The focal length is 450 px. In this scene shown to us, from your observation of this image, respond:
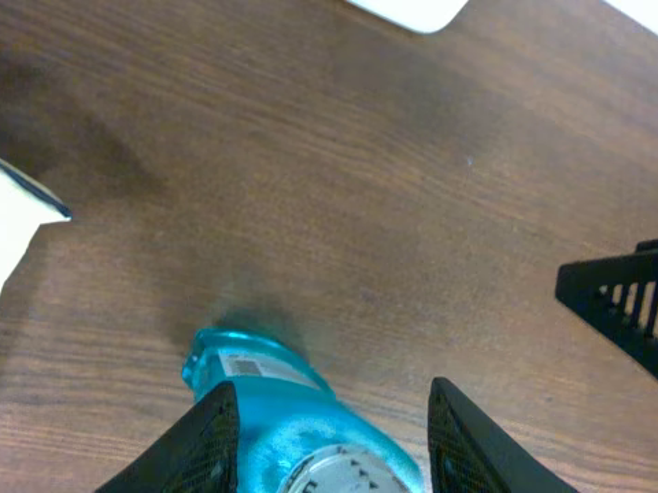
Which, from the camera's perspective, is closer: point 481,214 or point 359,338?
point 359,338

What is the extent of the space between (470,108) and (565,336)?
18.7 centimetres

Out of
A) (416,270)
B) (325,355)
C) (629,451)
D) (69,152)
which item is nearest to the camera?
(69,152)

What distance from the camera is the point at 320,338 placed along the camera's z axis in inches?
10.45

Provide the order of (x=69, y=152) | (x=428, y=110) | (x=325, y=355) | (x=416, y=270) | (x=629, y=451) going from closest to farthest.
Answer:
(x=69, y=152) → (x=325, y=355) → (x=416, y=270) → (x=428, y=110) → (x=629, y=451)

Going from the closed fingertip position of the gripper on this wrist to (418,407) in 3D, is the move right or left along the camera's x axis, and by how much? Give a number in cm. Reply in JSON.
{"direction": "right", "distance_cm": 5.7}

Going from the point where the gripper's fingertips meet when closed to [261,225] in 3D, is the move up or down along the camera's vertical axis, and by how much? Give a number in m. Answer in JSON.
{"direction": "up", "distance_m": 0.046}

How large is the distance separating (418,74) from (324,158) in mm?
102

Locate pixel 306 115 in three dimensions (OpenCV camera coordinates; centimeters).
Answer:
(-1.4, -8.3, 28.2)

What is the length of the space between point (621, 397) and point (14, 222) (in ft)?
1.368

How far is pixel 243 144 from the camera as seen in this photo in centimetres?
26.5

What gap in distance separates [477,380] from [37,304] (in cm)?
26.4

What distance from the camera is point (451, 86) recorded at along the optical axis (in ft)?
1.075

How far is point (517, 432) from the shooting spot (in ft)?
1.005

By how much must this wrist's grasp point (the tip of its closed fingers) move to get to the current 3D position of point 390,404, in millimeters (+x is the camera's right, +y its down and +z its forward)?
(37, 64, 180)

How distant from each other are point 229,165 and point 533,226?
231 millimetres

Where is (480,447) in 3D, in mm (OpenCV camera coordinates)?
(23, 31, 68)

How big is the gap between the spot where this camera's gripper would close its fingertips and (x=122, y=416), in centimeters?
17.3

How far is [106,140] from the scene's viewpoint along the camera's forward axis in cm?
23.8

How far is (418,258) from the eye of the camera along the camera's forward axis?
0.975 feet

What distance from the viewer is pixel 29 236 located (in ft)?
0.687

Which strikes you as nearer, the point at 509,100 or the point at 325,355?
the point at 325,355

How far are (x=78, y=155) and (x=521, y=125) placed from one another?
0.309 metres

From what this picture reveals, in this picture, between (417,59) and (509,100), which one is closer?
(417,59)

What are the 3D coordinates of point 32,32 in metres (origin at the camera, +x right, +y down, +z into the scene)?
(-0.155, -0.112, 0.233)

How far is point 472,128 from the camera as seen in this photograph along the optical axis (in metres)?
0.329

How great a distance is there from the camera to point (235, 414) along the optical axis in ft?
0.301
